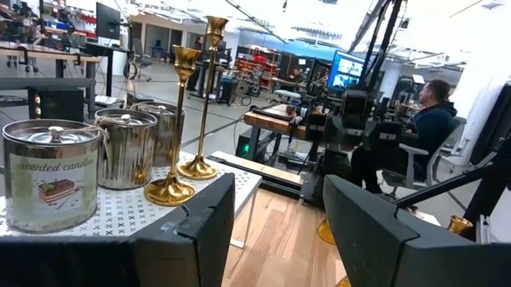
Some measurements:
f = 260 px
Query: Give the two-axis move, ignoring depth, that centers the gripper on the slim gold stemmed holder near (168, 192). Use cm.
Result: 13.0 left / 12.1 down
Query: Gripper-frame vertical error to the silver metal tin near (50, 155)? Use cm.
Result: 3.2 down
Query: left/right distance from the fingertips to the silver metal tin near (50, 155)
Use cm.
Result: 19.8 left
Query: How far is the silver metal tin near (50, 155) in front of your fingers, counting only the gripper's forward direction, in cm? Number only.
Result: 11.8
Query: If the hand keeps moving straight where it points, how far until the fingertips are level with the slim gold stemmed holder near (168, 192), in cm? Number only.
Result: 20.6
